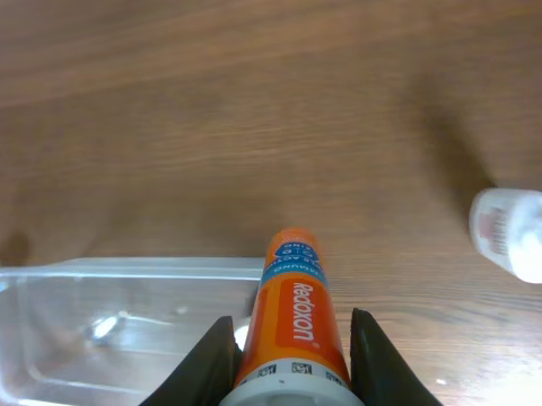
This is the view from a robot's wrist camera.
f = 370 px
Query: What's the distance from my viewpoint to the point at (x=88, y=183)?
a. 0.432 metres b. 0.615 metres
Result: a
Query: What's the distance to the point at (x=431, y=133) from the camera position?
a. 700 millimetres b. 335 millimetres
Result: b
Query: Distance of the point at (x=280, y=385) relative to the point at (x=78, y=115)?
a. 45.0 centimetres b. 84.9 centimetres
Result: a
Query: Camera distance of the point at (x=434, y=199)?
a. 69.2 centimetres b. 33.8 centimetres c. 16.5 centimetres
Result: b
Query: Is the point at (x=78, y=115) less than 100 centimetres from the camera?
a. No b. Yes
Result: b
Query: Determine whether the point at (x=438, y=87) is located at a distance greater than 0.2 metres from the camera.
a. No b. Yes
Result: b
